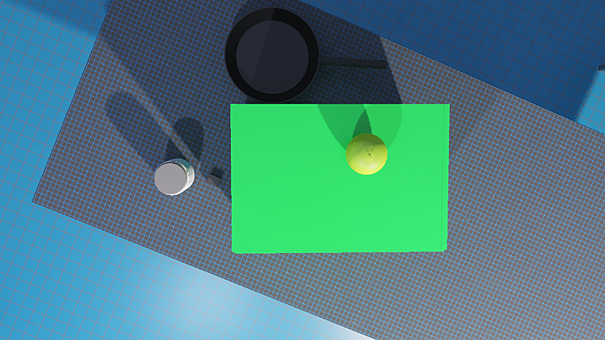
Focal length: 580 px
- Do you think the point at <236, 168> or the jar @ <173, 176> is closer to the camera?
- the point at <236, 168>
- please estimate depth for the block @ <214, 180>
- 1.49 metres
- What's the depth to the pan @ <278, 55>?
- 1.49 metres
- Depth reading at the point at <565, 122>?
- 1.54 metres
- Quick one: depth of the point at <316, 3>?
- 2.31 metres
